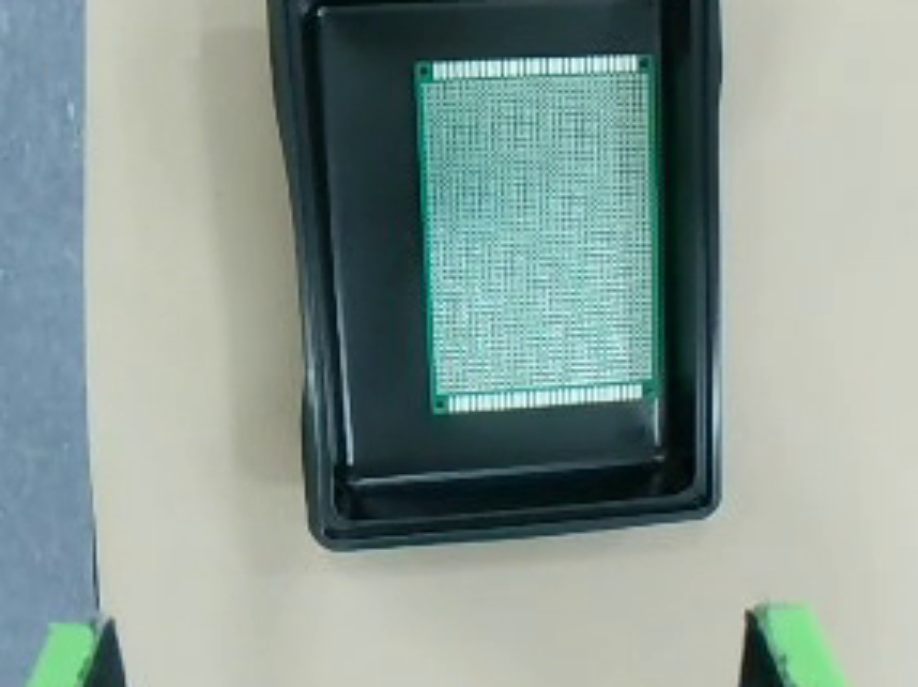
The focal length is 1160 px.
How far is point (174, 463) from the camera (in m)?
0.396
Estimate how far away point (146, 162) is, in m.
0.375
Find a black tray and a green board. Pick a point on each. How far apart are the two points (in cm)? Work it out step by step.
Black tray: pixel (402, 470), depth ≈ 40.0 cm
Green board: pixel (537, 149), depth ≈ 38.1 cm
Gap across the image ≈ 11.9 cm
Depth gap = 40.0 − 38.1 = 1.9 cm
Distance = √(gap across the image² + depth gap²) = √(11.9² + 1.9²) = 12.1 cm
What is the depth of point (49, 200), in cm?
123.8
